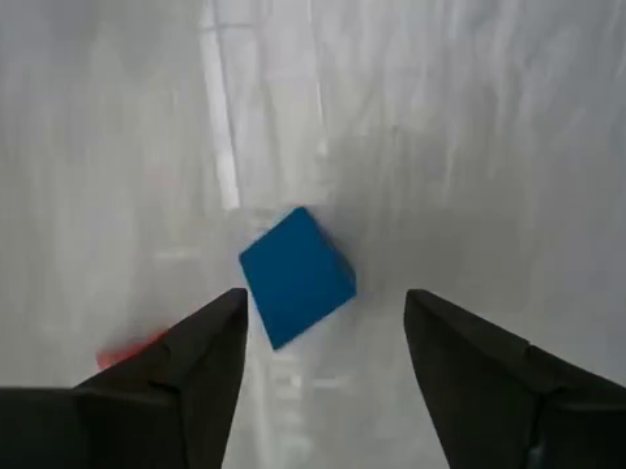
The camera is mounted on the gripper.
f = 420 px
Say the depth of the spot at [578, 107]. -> About 13.4 cm from the camera.
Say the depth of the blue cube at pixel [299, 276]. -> About 13.7 cm from the camera.
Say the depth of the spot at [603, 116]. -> About 13.4 cm from the camera.
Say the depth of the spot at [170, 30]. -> About 14.1 cm from the camera.
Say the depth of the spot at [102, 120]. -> About 14.8 cm from the camera.
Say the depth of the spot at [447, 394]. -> About 8.5 cm from the camera.
